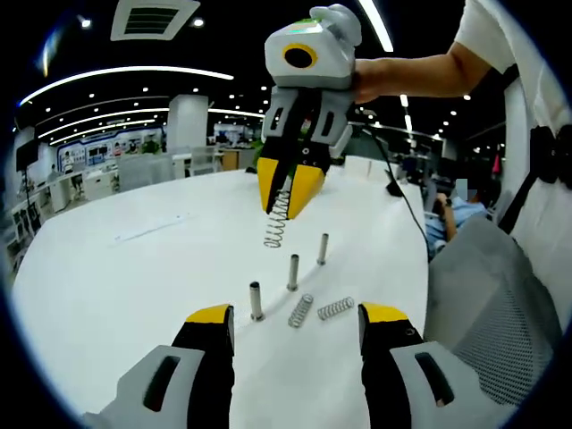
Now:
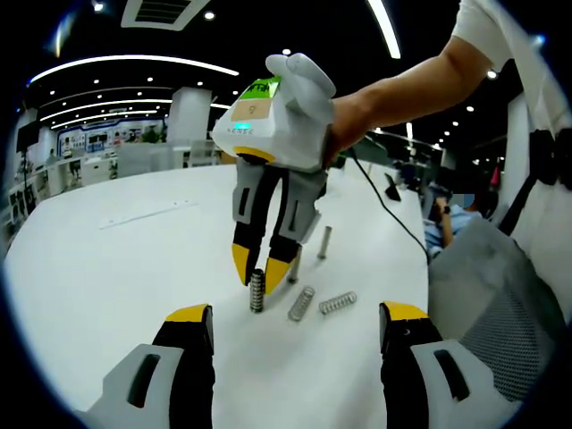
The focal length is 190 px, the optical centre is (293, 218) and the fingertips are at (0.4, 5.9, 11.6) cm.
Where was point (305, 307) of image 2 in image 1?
[304, 313]
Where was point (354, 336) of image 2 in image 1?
[351, 340]
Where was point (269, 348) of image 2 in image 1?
[270, 353]
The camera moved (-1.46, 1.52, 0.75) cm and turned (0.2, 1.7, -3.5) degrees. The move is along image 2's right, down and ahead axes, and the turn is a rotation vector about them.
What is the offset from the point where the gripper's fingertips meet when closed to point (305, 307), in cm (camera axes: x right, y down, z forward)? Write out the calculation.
In image 1: (304, 313)
Lens distortion: too large to triangulate
Estimated depth ≈ 21.0 cm
Right of the camera ≈ 1.5 cm
Down from the camera ≈ 10.6 cm
Offset = (right, down, depth) - fingertips = (1.5, 10.6, 21.0) - (0.4, 5.9, 11.6) = (1.1, 4.7, 9.4) cm
Is that point where the fingertips would close? no
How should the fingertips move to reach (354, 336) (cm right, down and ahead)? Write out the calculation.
In image 1: (351, 340)
Lens distortion: too large to triangulate
Estimated depth ≈ 17.8 cm
Right of the camera ≈ 7.0 cm
Down from the camera ≈ 13.5 cm
Offset = (right, down, depth) - fingertips = (7.0, 13.5, 17.8) - (0.4, 5.9, 11.6) = (6.6, 7.6, 6.2) cm
Is that point where the fingertips would close? no
